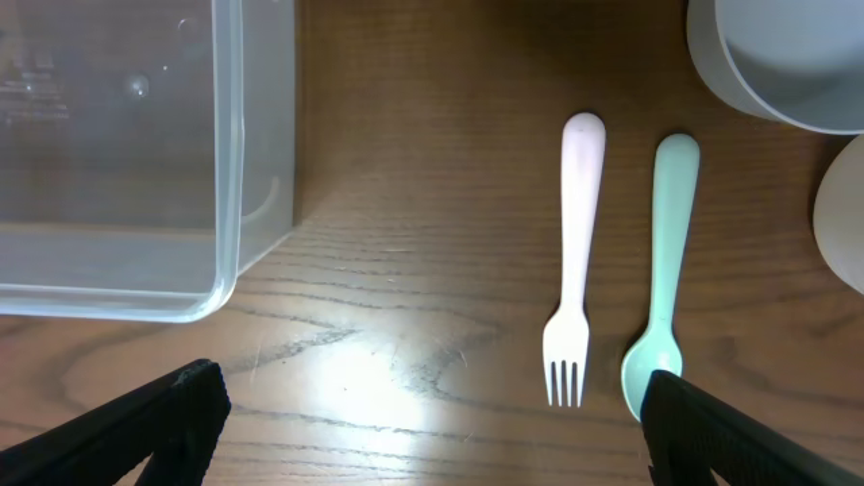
Must the end effector translate rightward to align with the container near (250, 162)? Answer yes or no. no
Distance of the white bowl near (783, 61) from the gripper fingertips? [metres] A rough figure will do. 0.25 m
how far ahead along the gripper direction is the container
[metres] A rough figure will do. 0.16 m
